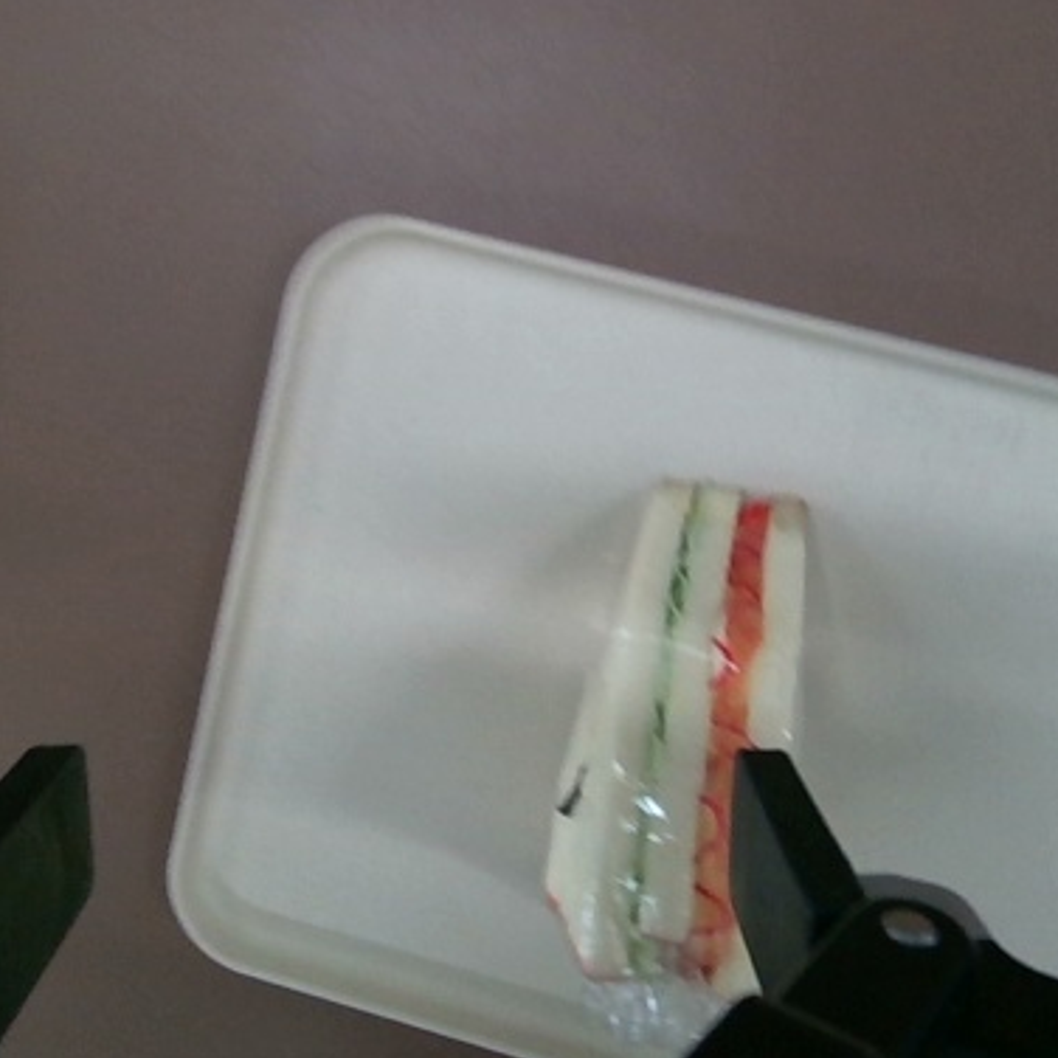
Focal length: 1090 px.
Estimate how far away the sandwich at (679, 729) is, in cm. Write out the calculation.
True span ≈ 14.1 cm
Edges: (642, 983), (715, 484)
Span in pixels = sqrt((715 - 642)^2 + (983 - 484)^2) = 504 px
Depth = focal length * true span / span in pixels = 1090 * 14.1 / 504 = 30.5 cm
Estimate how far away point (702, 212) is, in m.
0.340
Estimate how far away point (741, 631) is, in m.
0.306
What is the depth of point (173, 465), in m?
0.371
